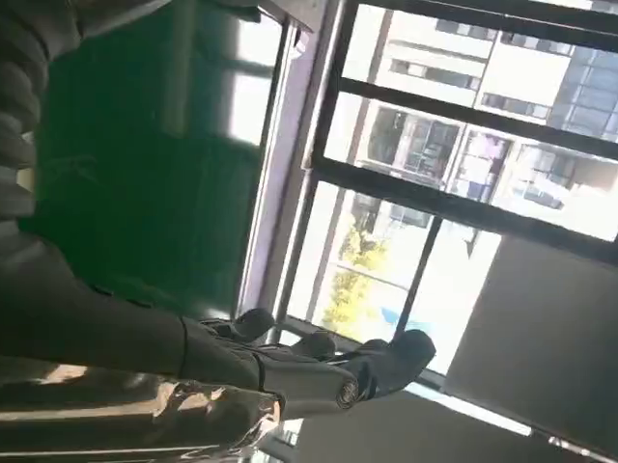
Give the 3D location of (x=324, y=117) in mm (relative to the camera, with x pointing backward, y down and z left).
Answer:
(-2294, -627, -89)

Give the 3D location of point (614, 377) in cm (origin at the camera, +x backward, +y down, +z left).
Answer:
(-197.2, 71.4, -149.1)

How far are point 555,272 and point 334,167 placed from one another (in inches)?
49.00

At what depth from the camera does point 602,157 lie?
189.9 centimetres

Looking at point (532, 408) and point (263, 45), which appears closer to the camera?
point (263, 45)

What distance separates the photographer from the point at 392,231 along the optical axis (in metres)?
2.328

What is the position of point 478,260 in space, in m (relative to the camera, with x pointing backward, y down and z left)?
(-2.195, 0.157, -0.902)

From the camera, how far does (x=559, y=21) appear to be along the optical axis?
1819 mm

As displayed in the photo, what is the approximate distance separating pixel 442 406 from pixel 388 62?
73.83 inches

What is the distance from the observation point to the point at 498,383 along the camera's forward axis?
7.091 ft

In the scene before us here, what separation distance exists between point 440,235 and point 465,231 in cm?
13.2

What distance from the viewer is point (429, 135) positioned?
216.1 cm

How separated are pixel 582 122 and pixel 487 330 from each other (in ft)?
3.635

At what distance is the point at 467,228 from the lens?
218.6cm

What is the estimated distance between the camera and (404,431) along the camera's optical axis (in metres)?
2.337

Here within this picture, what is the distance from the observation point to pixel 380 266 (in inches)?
94.03

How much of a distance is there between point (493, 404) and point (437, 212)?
3.515 ft

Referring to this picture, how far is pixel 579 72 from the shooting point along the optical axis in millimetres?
1875

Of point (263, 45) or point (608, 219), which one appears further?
point (608, 219)

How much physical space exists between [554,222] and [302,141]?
1.336 meters

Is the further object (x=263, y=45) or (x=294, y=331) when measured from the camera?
(x=294, y=331)
